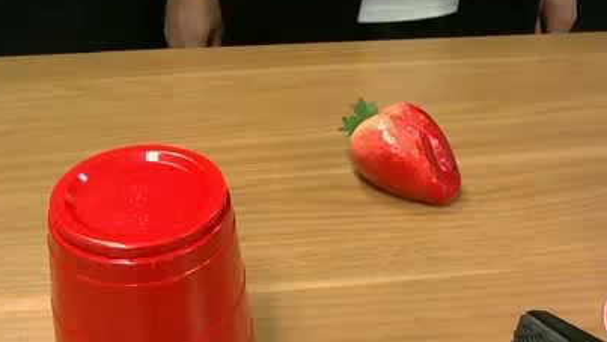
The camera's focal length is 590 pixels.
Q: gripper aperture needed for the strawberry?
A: 6.7 cm
